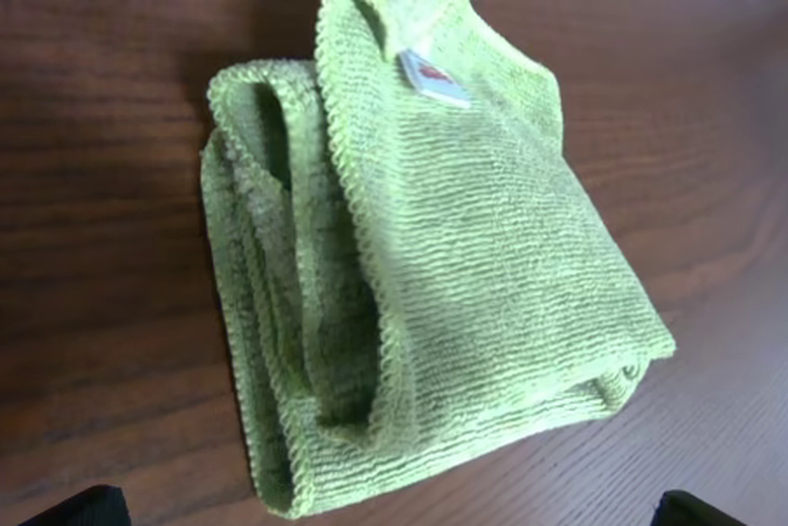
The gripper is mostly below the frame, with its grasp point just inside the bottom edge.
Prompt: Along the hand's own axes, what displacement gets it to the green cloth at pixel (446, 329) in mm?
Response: right 15 millimetres; up 11 millimetres; forward 47 millimetres

